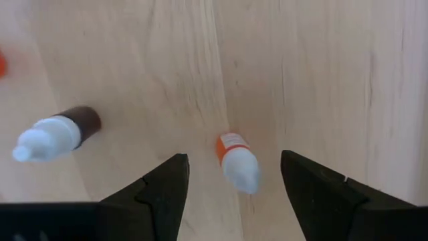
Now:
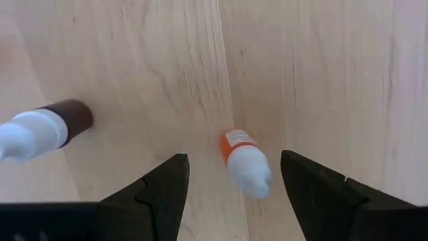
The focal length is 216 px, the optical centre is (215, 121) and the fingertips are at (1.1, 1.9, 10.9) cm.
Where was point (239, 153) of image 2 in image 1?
[232, 154]
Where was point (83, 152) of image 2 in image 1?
[92, 154]
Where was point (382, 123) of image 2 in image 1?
[365, 124]
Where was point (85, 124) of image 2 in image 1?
[94, 128]
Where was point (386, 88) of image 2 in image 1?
[367, 92]
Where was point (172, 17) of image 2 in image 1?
[173, 30]
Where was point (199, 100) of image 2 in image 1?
[197, 106]
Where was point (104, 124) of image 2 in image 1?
[111, 128]
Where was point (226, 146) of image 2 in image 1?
[221, 148]
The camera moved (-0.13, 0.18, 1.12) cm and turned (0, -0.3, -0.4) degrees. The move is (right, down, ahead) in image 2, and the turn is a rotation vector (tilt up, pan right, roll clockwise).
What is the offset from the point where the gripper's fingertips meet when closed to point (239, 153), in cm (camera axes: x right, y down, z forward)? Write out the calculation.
Match in image 1: (232, 154)
Lens distortion: small
With the camera's turn undone = (232, 154) rotated by (0, 0.3, 0.4) degrees = (233, 154)
Disparity in x = 233 - 239 = -6 px, too small to triangulate
Estimated depth: about 8.7 cm
Right of the camera = (x - centre x) * depth / focal length = (239 - 215) * 8.7 / 216 = 1.0 cm
Down from the camera = (y - centre y) * depth / focal length = (153 - 121) * 8.7 / 216 = 1.3 cm
From the fingertips = (right, down, depth) - fingertips = (1.0, 1.3, 8.7) - (1.1, 1.9, 10.9) = (-0.1, -0.6, -2.2) cm
If I closed now, would that point be between the fingertips? maybe
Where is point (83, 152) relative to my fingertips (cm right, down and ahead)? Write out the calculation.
Match in image 1: (92, 154)
Lens distortion: small
With the camera's turn undone = (92, 154) rotated by (0, 0.3, 0.4) degrees = (93, 153)
Disparity in x = 93 - 83 = 10 px
Pixels from centre = 93 - 215 = -122 px
Depth = (focal length * move right - pixels from centre * move ahead) / disparity = (216 * (-0.13) - (-122) * 1.12) / 10 = (-28.08 - (-136.64)) / 10 = 108.56 / 10 = 10.9 cm
Right of the camera = (x - centre x) * depth / focal length = (83 - 215) * 10.9 / 216 = -6.7 cm
Down from the camera = (y - centre y) * depth / focal length = (152 - 121) * 10.9 / 216 = 1.6 cm
From the fingertips = (right, down, depth) - fingertips = (-6.7, 1.6, 10.9) - (1.1, 1.9, 10.9) = (-7.8, -0.3, 0.0) cm
If I closed now, would that point be between the fingertips? no
